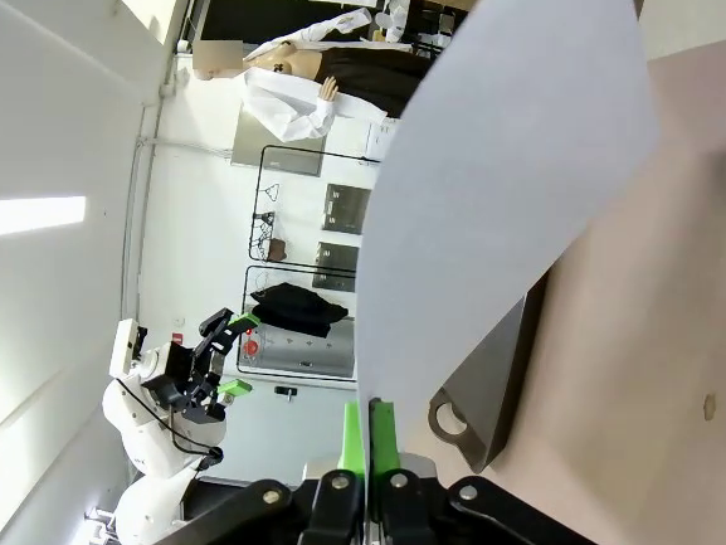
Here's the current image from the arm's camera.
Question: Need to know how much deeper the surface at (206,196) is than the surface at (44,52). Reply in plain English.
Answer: The surface at (206,196) sits 2.17 m further back.

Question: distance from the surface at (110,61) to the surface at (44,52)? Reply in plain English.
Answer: Close to 0.79 m.

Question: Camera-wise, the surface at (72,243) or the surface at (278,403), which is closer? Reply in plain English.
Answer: It looks like the surface at (72,243) is nearer.

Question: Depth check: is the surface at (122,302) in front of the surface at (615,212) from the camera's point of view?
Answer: no

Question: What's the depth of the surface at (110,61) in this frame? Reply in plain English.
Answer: Roughly 2.67 m.

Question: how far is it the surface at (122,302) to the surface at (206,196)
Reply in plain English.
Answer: About 1.30 m apart.

